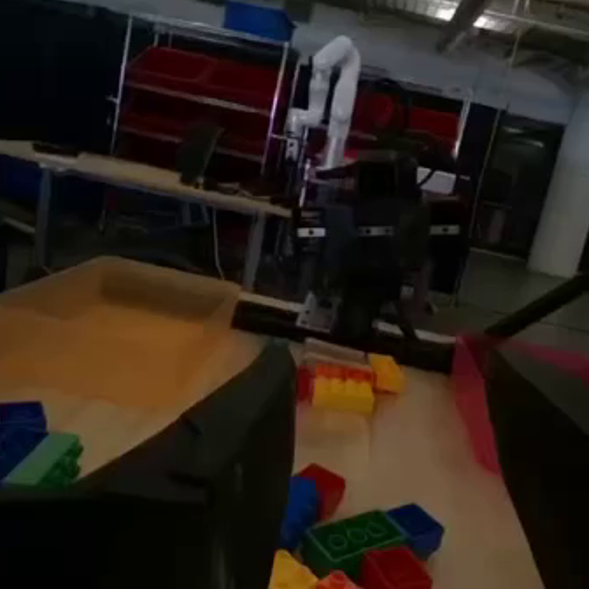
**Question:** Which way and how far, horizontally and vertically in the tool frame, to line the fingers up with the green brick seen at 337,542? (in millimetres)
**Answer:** Left by 17 millimeters, down by 227 millimeters

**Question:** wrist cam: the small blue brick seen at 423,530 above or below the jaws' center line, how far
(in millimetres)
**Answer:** Down by 240 millimeters

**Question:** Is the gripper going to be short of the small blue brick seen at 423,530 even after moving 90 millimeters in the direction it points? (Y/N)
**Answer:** Y

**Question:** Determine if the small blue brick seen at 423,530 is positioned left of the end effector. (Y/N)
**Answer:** N

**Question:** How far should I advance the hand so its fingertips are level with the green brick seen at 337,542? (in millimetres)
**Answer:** 186 millimeters

